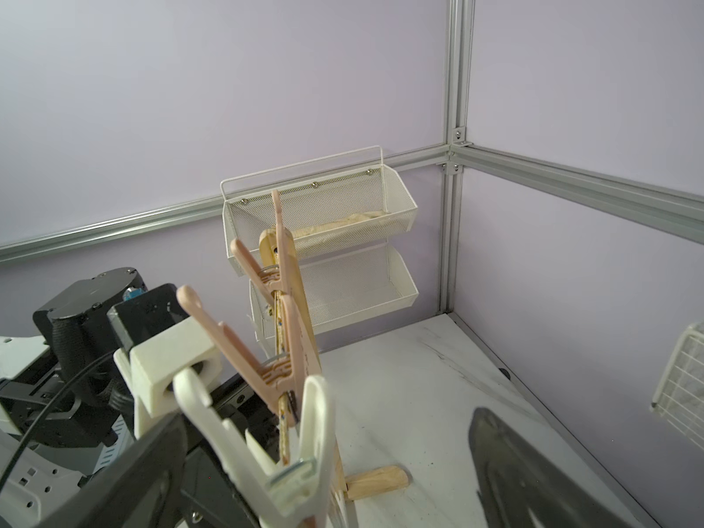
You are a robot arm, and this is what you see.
Operator: For this image, determine the depth of the surface at (508, 256). I need it in cm. Answer in JSON.
Robot: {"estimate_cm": 60.0}
Operator: Which is farther out, the surface at (312, 433) or the surface at (413, 148)? Answer in JSON.
Robot: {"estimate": "surface at (413, 148)"}
Operator: whats closer to the camera the surface at (359, 364) or the surface at (303, 149)
Answer in JSON.
Robot: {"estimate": "surface at (303, 149)"}
Operator: Depth to the surface at (641, 443), please. I need it in cm. Answer in JSON.
Robot: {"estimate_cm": 45.4}
